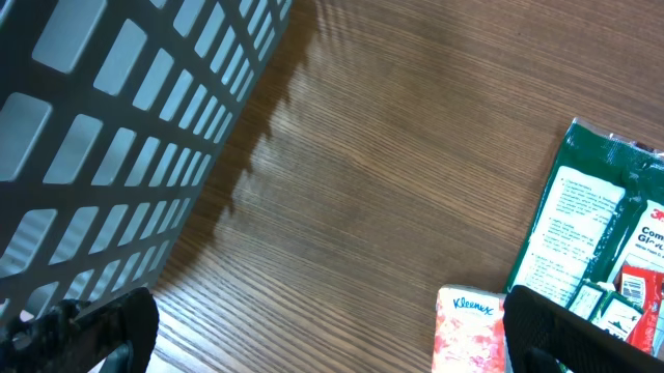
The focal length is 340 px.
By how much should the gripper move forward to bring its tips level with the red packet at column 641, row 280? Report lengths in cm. 13.7 cm from the fingertips.
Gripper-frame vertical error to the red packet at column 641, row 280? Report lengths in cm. It's 11.2 cm down.
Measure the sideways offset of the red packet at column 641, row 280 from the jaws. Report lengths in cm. Roughly 24.8 cm to the right.
